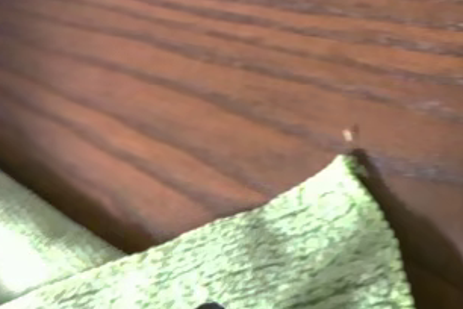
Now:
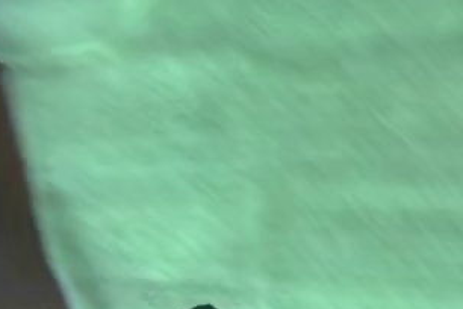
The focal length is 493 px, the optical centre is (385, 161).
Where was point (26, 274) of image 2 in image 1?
out of view
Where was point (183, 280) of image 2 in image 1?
out of view
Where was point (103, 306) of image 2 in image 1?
out of view
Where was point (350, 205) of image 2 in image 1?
out of view
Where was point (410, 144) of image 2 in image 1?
out of view
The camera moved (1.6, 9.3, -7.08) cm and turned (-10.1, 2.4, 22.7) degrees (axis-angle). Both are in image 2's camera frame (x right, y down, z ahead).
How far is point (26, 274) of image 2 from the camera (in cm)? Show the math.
In image 1: out of view, so can't triangulate
Estimated depth ≈ 31.1 cm
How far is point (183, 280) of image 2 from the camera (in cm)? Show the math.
In image 1: out of view, so can't triangulate
Estimated depth ≈ 26.5 cm
